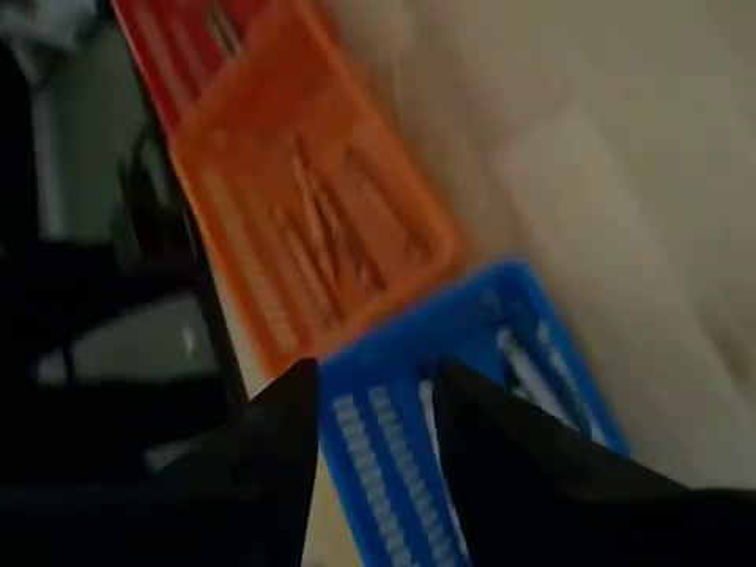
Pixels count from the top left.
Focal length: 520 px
How big a vertical shift, in the gripper's own frame, aims the gripper at the blue bin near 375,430? Report lengths in millimeters. Use a full sentence. Viewed through the wrist-mounted camera, the blue bin is displaced vertically from the gripper's boresight by 95 millimeters down.
Measure the sideways offset of the orange basket near 333,235 from the jaws. Report lengths in millimeters. Use a full sentence. The lateral shift required before the jaws line up with the orange basket near 333,235 is 9 millimeters left.
How far ahead, along the approach direction, is the blue bin from the gripper fingers? Report lengths in millimeters. Use a full sentence. In the pointing direction, the distance still to close between the jaws and the blue bin is 110 millimeters.
how far forward must the claw go to be level with the orange basket near 333,235
Report lengths in millimeters. Use a full sentence. Projected onto the approach axis, the distance from the fingertips to the orange basket near 333,235 comes to 181 millimeters.
